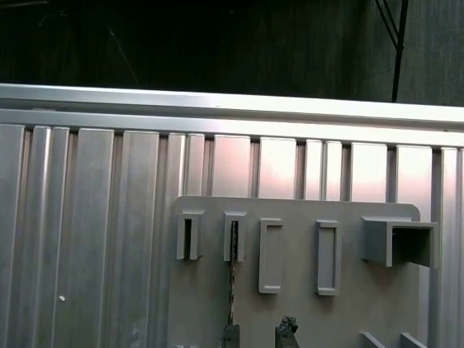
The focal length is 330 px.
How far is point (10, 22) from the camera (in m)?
1.131
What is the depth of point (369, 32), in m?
1.121
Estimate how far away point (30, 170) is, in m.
0.281
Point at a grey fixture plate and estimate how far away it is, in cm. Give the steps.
Pixel: (308, 265)
Opposite edges: (169, 291), (418, 295)
Size in pixels = √((418 − 169)² + (295 − 291)²) = 249 px
True size ≈ 20.7 cm
Depth = focal length × true size / size in pixels = 330 × 20.7 / 249 = 27.4 cm
